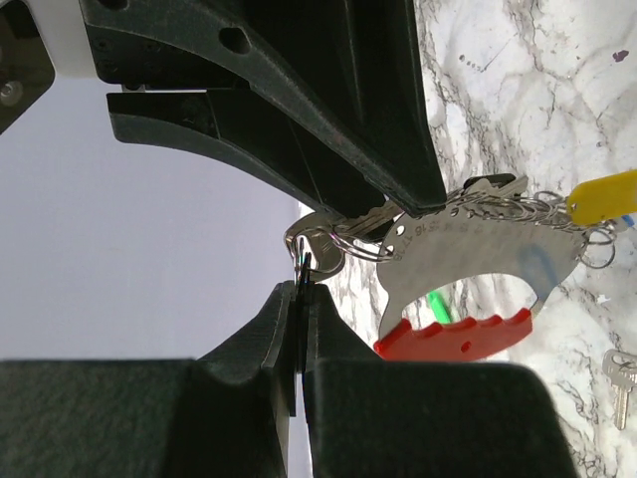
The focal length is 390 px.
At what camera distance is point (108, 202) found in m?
0.625

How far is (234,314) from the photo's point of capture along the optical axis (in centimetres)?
69.7

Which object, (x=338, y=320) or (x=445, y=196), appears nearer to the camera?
(x=338, y=320)

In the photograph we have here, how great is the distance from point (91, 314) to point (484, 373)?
675 mm

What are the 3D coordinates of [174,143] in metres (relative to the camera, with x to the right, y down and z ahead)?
(-0.062, -0.042, 0.163)

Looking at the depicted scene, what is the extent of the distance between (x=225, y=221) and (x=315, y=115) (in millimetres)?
619

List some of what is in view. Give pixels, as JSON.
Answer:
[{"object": "thin keyring", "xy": [303, 267]}, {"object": "yellow tag", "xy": [602, 195]}]

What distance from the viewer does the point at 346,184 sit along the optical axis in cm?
16.3

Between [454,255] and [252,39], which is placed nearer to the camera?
[252,39]

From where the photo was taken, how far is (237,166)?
0.166 metres

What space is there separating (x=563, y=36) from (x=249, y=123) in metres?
0.290

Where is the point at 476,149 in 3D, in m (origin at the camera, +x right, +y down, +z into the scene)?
(0.151, -0.092, 0.380)

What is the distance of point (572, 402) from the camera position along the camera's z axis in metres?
0.293

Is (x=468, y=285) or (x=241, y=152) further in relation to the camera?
(x=468, y=285)

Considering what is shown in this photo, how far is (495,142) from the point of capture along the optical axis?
360 mm

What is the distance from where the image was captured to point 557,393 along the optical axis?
303 millimetres

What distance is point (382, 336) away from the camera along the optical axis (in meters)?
0.168

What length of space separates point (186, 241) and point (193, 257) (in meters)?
0.030
